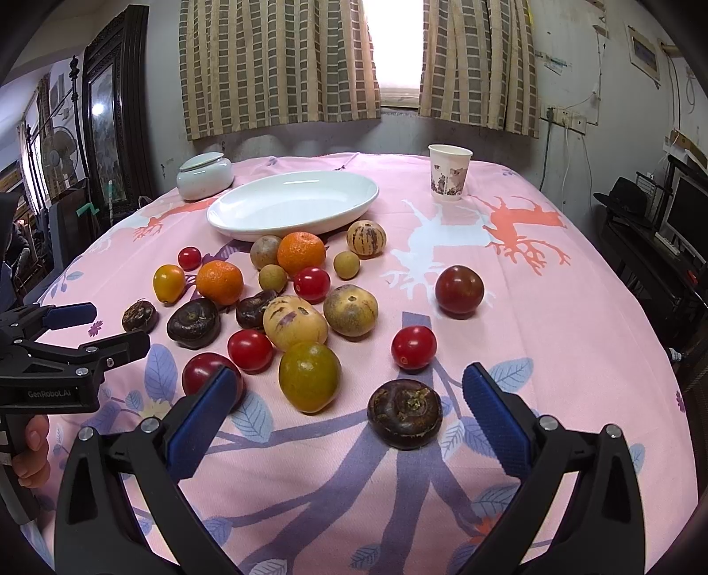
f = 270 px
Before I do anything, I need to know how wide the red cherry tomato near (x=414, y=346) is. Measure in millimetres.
roughly 30 millimetres
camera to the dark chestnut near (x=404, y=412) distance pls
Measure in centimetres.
roughly 13.3 centimetres
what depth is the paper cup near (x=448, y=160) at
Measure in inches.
roughly 14.2 inches
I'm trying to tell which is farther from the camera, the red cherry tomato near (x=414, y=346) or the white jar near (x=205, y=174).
the white jar
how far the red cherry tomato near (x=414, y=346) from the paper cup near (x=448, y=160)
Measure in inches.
roughly 12.6 inches
